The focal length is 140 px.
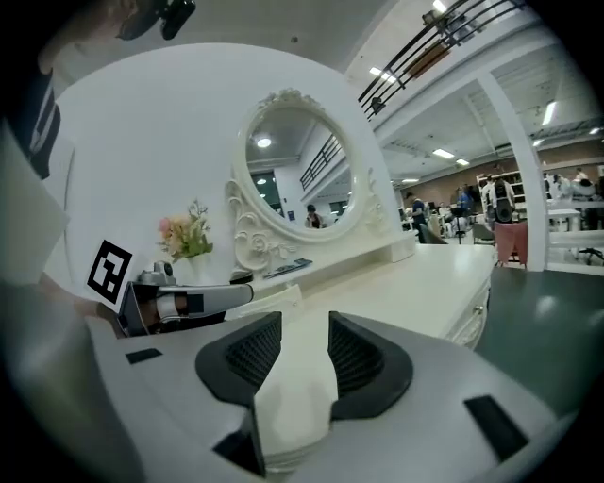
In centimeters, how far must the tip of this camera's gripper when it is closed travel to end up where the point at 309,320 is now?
21.9

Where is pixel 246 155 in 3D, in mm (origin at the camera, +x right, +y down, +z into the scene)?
(-198, -302, 434)

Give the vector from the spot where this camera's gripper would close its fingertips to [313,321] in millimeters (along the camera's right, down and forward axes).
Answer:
(29, 118, 176)

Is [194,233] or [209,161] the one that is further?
[209,161]

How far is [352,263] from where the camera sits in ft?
1.692

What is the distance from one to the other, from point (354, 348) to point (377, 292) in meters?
0.307

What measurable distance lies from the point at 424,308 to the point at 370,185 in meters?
0.519

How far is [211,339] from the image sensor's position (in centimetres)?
6.0

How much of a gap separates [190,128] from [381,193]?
88.9 centimetres

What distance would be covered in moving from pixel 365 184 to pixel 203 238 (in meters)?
0.635

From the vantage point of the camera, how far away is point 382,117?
1875 millimetres

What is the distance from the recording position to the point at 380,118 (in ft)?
6.274

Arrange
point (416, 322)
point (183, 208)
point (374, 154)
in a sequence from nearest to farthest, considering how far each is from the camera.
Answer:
point (416, 322)
point (183, 208)
point (374, 154)

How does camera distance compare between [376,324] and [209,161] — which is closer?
[376,324]

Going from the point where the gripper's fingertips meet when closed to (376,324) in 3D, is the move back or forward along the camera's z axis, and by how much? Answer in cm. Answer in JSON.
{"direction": "back", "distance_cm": 2.8}

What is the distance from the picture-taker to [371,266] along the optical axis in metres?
0.513

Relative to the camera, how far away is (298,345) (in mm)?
217

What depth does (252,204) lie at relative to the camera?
1.414 ft

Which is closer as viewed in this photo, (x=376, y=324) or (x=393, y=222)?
(x=376, y=324)

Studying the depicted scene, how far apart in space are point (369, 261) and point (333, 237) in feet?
0.603

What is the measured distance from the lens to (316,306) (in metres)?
0.343

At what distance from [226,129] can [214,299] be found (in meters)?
0.633

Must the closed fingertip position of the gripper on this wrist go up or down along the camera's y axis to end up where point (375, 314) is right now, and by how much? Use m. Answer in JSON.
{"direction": "down", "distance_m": 0.092}

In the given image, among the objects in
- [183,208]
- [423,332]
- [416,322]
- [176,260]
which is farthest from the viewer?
[183,208]

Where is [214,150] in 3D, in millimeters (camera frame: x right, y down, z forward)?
(-338, -348, 437)

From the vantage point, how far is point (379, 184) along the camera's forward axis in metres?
0.606

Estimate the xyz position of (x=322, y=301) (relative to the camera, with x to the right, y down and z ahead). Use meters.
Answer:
(0.050, 0.159, 0.361)
